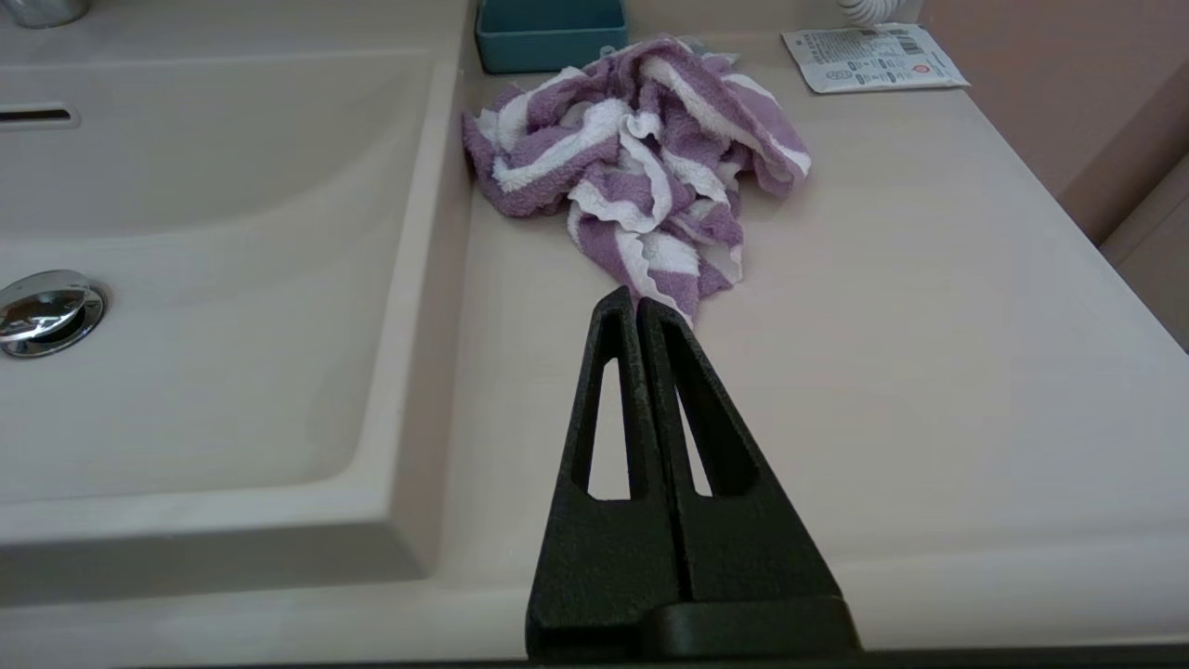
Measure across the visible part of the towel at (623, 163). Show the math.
Actual span ≈ 12.5 cm
Edges: (574, 241), (695, 53)
Span in pixels = √((695 − 574)² + (241 − 53)²) = 224 px
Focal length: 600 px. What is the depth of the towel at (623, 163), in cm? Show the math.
Depth = focal length × actual span ÷ span in pixels = 600 × 12.5 ÷ 224 = 33.5 cm
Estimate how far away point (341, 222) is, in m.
0.416
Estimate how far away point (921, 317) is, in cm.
32.3
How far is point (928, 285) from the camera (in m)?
0.336
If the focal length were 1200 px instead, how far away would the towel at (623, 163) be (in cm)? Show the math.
Depth = focal length × actual span ÷ span in pixels = 1200 × 12.5 ÷ 224 = 67.0 cm
